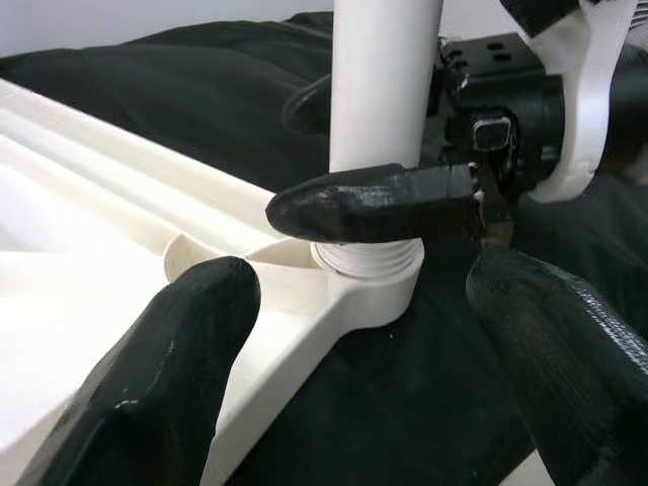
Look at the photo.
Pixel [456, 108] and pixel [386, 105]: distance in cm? 2.4 centimetres
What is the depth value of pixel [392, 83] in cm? The depth is 14.5 centimetres.
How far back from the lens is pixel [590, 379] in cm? Somewhere near 6.0 centimetres.
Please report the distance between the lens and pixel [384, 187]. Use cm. Close to 13.3 centimetres.
